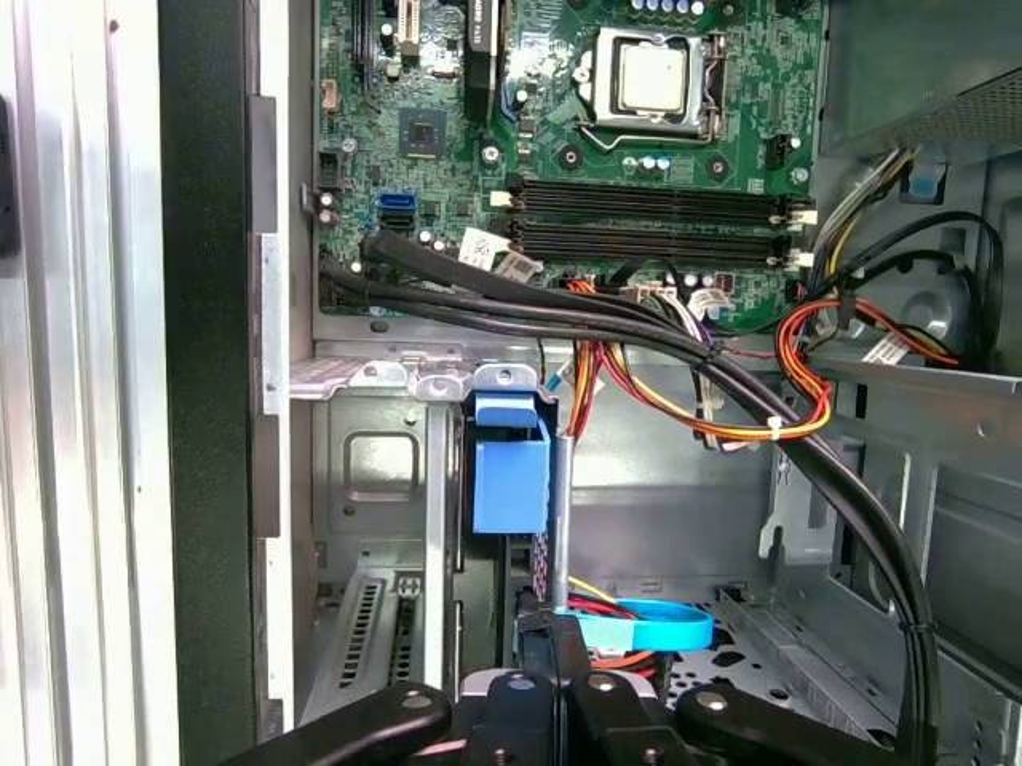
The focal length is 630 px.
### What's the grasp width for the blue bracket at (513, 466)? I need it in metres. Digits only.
0.021

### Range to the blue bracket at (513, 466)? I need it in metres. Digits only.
0.176

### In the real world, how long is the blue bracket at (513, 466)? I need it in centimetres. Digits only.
4.0

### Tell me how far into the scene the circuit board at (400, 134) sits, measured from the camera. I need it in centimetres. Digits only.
29.7

